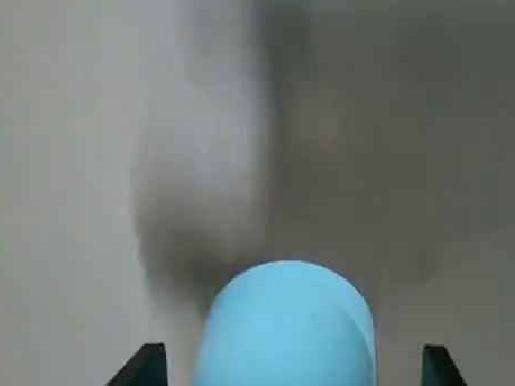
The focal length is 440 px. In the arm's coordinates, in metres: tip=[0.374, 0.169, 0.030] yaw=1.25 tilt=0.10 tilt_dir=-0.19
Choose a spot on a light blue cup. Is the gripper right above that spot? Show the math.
Light blue cup: pixel (278, 369)
Where the gripper would land: (297, 353)
Offset right in the image ≈ -0.003 m
Offset up in the image ≈ 0.013 m, ignoring height (the point only appears below the landing spot because of the viewpoint)
Image right, in the arm's axes = (cos(yaw), sin(yaw)) = (cos(1.25), sin(1.25)) = (0.315, 0.949)
Image up, in the arm's axes = (-sin(yaw), cos(yaw)) = (-0.949, 0.315)
Move = offset right × image right + offset up × image up = -0.003 × (0.315, 0.949) + 0.013 × (-0.949, 0.315) = (-0.013, 0.001) m
Goal = tip + move = (0.374, 0.169) + (-0.013, 0.001) = (0.361, 0.170) m
Distance to move = √((-0.013)² + 0.001²) = 0.013 m
Lined up (within 0.02 m)? 0.013 < 0.02, so yes
